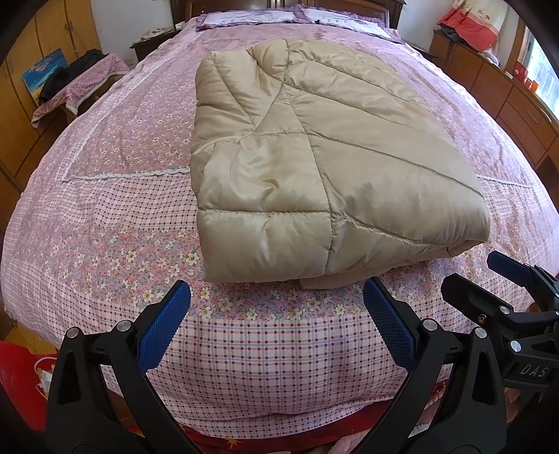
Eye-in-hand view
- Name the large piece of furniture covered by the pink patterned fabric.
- A bed
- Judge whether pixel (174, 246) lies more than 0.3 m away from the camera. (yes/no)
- No.
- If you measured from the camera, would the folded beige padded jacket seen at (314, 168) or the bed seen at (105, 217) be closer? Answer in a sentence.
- Checking the folded beige padded jacket seen at (314, 168) against the bed seen at (105, 217), the one with less depth is the folded beige padded jacket.
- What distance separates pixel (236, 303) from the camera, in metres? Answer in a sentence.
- Pixel (236, 303) is at a depth of 0.148 m.
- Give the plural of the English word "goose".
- Geese
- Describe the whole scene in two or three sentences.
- A beige padded item lies folded on a bed covered with a pink patterned quilt. Wooden furniture stands on both sides of the bed, with some fabric and other items resting on it. Black gripper parts reach in from the bottom and right edges of the view.
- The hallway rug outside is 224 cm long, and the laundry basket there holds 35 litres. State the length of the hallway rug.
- 224 cm
